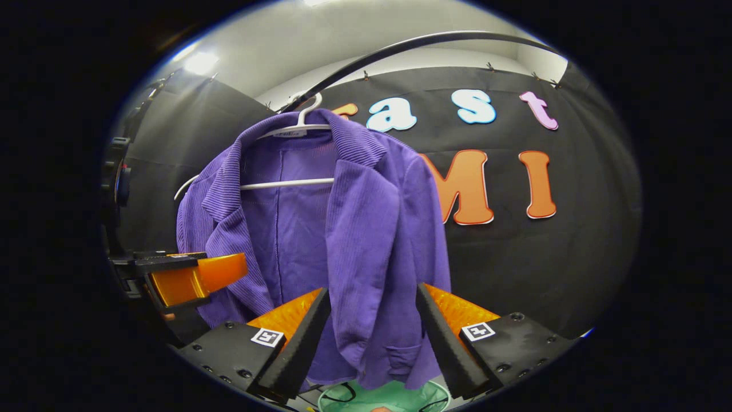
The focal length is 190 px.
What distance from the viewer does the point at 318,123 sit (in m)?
0.269

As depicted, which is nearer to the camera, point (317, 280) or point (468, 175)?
point (317, 280)

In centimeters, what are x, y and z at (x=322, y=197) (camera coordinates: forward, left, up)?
(25.7, 6.6, 2.3)

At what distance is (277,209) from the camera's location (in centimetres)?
25.8

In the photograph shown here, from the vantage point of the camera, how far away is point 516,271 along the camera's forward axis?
0.532 meters

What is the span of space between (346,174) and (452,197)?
1.739ft

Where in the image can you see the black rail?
(400, 48)

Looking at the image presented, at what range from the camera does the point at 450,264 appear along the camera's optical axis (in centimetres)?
63.5

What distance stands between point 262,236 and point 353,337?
0.723ft

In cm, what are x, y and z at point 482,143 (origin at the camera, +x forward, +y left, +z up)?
(60.6, -48.1, 31.7)

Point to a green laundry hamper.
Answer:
(384, 395)

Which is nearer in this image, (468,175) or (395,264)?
(395,264)

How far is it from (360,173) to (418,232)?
127mm

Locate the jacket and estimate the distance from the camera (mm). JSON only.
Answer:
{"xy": [355, 229], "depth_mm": 226}

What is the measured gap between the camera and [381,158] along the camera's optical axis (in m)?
0.258

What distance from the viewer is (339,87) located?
90.9 centimetres

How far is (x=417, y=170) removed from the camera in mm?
267

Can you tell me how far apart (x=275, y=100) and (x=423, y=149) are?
110.2 cm

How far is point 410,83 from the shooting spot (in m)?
0.777
